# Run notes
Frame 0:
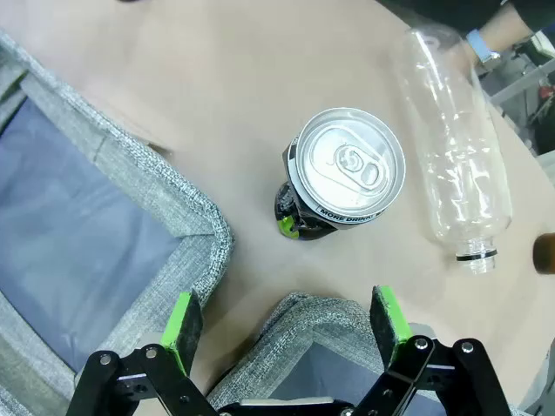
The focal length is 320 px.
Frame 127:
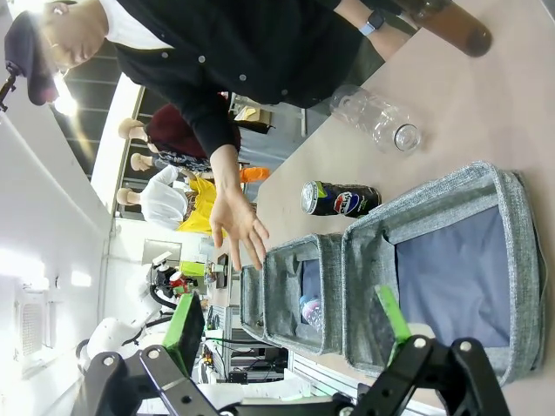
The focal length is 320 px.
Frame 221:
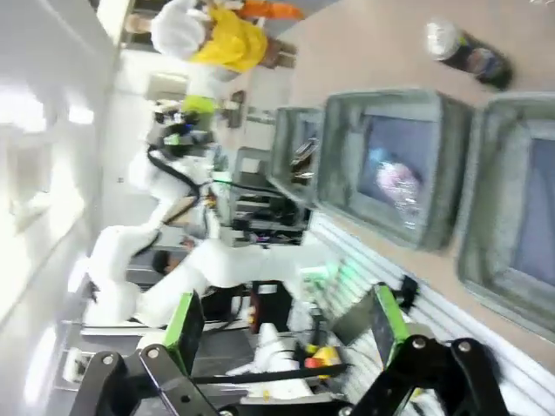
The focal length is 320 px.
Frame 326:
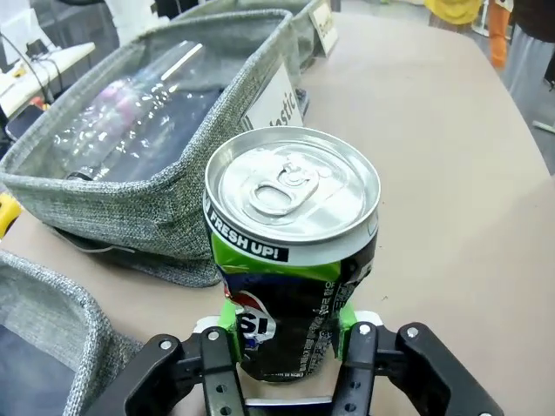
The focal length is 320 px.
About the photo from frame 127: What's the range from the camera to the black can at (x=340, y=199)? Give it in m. 0.512 metres
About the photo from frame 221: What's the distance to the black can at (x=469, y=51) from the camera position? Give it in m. 0.279 metres
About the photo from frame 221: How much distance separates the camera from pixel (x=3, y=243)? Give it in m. 1.732 metres
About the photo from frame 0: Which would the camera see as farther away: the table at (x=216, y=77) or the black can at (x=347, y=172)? The table
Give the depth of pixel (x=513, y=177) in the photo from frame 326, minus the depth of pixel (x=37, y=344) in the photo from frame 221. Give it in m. -1.873 metres
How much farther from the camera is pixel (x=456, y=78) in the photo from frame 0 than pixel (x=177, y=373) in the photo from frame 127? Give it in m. 0.158 metres
